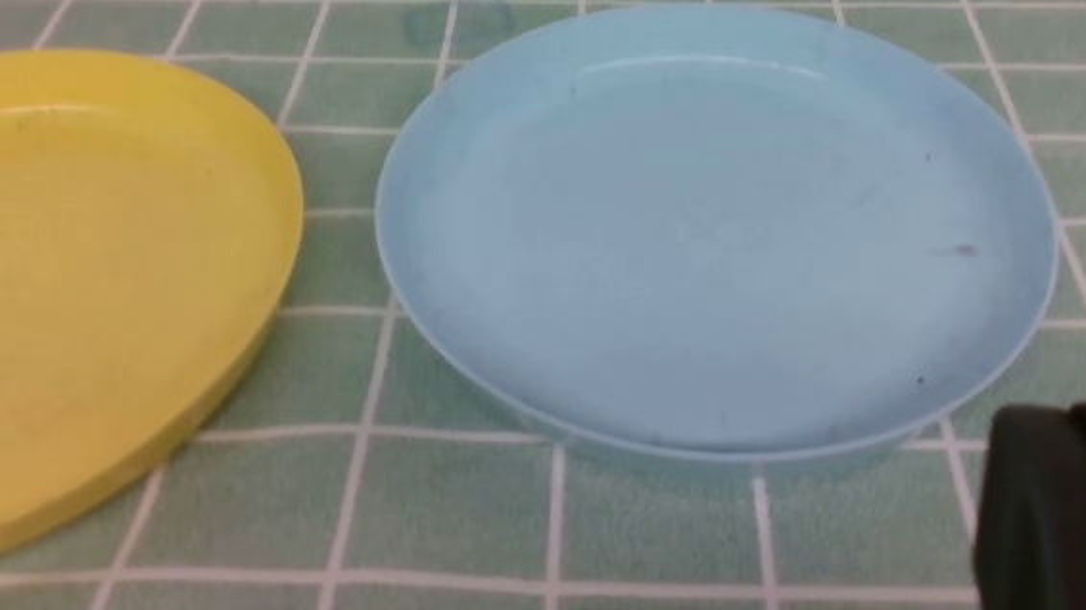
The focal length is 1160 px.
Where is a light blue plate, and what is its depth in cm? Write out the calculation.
Pixel: (705, 234)
Edge pixels: (376, 215), (1056, 255)
Span in pixels = sqrt((1056 - 376)**2 + (255 - 215)**2) = 681 px
True span ~ 18.7 cm
Distance from the camera = focal length * true span / span in pixels = 1160 * 18.7 / 681 = 31.9 cm
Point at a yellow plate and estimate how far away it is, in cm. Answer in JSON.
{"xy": [150, 192], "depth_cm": 34.9}
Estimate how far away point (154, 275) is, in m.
0.33
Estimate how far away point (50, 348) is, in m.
0.31
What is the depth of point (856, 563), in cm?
26.5
